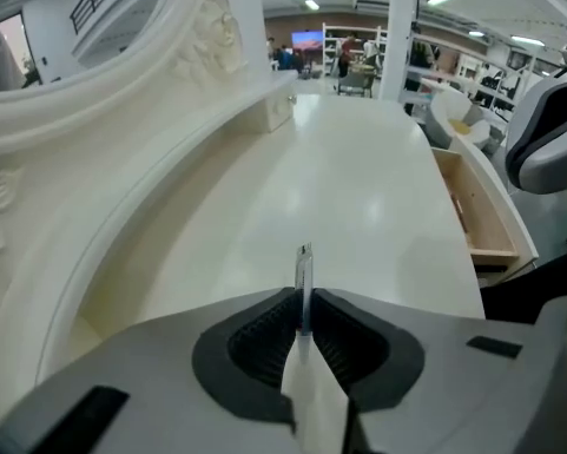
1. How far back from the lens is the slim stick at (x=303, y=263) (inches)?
Roughly 4.9 in
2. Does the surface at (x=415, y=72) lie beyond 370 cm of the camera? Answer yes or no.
No
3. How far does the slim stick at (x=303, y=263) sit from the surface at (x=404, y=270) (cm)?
Roughly 10.1 cm
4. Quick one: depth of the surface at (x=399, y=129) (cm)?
Roughly 29.1 cm
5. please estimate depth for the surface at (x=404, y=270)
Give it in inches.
Roughly 5.7 in
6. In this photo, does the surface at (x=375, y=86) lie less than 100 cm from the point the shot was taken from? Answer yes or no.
No
